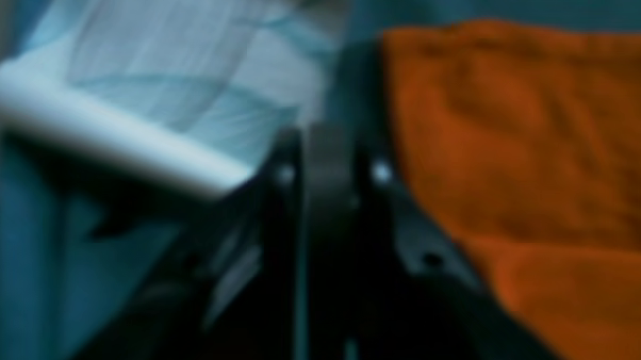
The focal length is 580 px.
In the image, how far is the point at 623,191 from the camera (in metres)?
0.242

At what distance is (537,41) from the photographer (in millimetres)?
257

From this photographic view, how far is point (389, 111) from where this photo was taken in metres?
0.244

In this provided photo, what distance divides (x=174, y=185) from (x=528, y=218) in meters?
0.142

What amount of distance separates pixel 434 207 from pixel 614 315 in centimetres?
8.4

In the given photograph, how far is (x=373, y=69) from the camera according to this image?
254 mm

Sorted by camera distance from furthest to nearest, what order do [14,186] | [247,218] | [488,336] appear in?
[14,186] → [247,218] → [488,336]

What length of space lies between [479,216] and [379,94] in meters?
0.067

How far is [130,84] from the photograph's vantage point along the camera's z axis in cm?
23.9

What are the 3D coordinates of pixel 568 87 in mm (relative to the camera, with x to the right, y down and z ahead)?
(108, -40, 253)

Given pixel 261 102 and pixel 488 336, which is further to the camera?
pixel 261 102

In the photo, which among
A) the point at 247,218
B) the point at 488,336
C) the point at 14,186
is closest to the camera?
the point at 488,336

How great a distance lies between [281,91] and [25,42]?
0.102m

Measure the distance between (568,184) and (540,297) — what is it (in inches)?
1.95

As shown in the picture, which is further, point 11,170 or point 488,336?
point 11,170

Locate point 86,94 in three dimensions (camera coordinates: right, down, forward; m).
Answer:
(-0.092, -0.033, 0.233)

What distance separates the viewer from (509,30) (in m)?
0.255

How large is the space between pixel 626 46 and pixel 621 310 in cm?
11.8

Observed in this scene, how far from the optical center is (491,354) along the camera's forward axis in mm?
65

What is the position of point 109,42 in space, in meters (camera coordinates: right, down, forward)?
(-0.086, -0.056, 0.242)

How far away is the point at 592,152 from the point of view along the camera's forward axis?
0.807 ft

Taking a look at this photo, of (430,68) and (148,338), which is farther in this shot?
(430,68)

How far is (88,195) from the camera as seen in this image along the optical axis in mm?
230
